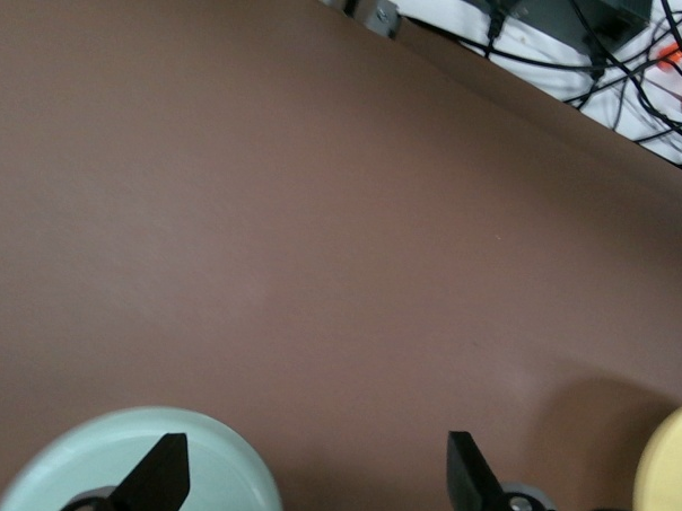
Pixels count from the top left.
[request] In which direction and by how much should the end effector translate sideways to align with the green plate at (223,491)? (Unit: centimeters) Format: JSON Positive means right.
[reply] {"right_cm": -7.0}
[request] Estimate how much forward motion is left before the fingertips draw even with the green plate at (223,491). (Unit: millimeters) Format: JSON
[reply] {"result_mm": 115}
